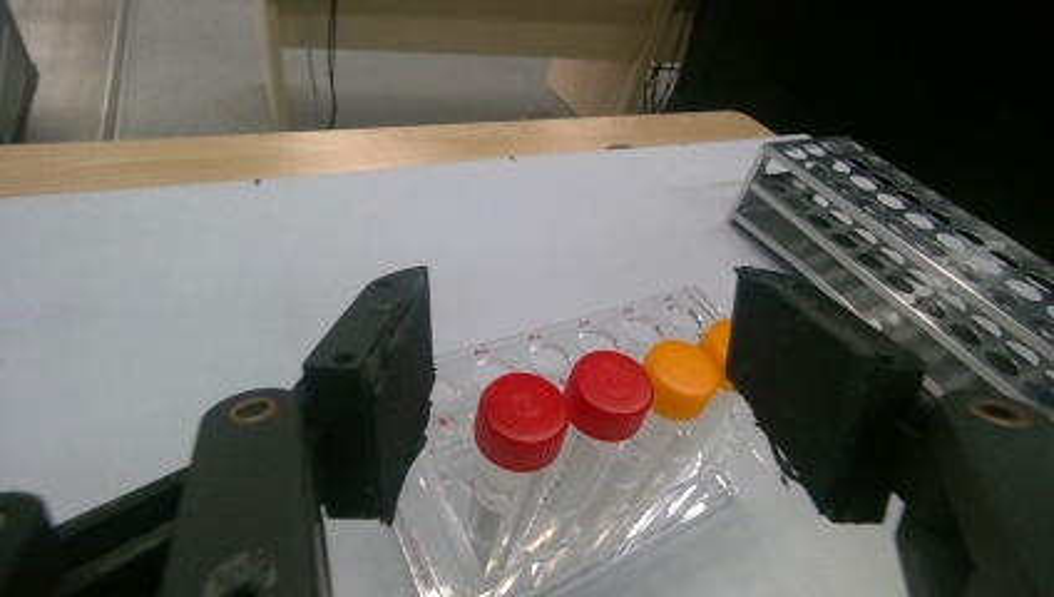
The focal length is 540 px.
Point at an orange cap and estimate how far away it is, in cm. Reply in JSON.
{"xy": [682, 371], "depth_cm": 14.7}
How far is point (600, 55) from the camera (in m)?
1.761
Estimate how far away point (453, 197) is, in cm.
40.2
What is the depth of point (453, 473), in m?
0.168
